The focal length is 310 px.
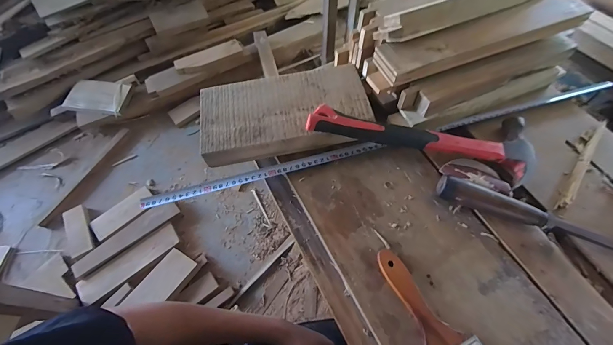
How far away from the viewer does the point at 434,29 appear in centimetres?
44.6

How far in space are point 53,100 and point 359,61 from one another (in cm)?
190.2

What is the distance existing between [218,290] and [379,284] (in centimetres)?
97.0

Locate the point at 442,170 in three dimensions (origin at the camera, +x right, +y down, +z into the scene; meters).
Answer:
(0.197, -0.003, 0.458)

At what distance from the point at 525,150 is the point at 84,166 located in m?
1.833

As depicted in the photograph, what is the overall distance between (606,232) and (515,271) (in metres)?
0.141

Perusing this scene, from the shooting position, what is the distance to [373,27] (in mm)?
462

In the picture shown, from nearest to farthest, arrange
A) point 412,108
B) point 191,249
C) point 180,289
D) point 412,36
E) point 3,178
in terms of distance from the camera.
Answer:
point 412,36 < point 412,108 < point 180,289 < point 191,249 < point 3,178

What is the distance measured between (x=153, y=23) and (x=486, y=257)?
1.979 m

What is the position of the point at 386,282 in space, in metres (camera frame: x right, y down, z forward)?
(0.100, 0.137, 0.393)

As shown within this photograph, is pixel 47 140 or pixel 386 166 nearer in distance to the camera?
pixel 386 166

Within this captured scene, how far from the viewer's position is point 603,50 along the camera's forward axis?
66.1cm

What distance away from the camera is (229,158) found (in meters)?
0.457

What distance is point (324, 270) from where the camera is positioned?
41.8 cm

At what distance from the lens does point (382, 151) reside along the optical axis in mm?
485

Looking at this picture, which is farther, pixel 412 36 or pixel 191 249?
pixel 191 249

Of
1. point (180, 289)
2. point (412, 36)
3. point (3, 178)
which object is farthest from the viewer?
point (3, 178)

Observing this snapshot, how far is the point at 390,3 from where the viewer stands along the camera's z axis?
19.42 inches

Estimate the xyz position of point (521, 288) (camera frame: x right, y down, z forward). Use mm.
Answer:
(262, 141, 391)

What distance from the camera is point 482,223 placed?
0.432m

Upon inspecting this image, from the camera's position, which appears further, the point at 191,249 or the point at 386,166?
the point at 191,249

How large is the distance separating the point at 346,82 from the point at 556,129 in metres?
0.342

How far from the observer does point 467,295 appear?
1.273 ft
